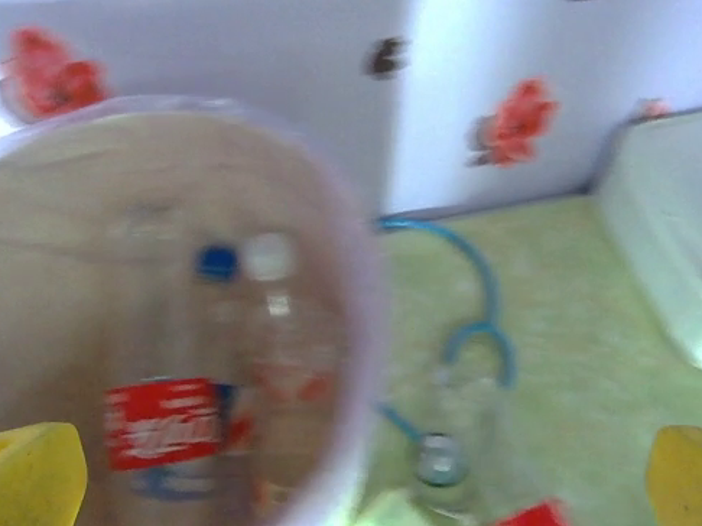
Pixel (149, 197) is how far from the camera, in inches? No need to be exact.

Its depth is about 15 inches.

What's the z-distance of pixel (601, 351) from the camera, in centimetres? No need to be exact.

Maybe 56 centimetres.

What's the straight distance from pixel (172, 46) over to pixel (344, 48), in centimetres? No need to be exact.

Somewhere around 14 centimetres.

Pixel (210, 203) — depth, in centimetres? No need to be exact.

Roughly 39 centimetres.

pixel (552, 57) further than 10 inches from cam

yes

